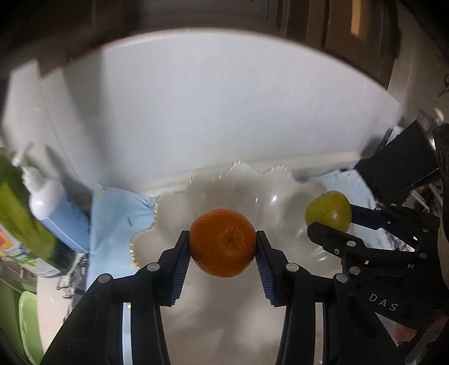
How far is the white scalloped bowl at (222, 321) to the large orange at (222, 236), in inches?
Approximately 5.4 inches.
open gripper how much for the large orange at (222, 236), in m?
0.041 metres or so.
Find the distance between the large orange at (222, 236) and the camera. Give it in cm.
Approximately 9.7 centimetres.
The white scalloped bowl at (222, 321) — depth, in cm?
About 15.7 centimetres.
